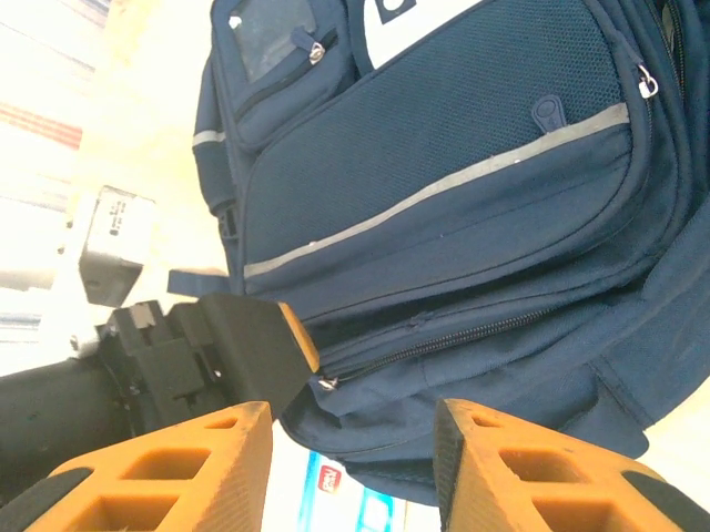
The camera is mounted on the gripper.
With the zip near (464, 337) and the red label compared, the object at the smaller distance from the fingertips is the zip.
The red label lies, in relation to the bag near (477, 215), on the left side of it in the image.
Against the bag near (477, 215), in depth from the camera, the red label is farther.
